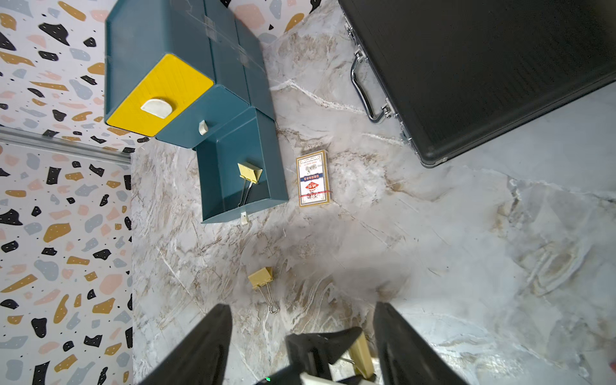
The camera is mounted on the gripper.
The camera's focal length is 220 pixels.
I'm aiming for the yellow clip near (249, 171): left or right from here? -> left
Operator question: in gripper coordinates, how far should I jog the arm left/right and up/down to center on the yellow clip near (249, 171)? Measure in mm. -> left by 119, down by 81
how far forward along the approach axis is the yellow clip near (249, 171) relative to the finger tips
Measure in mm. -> 361
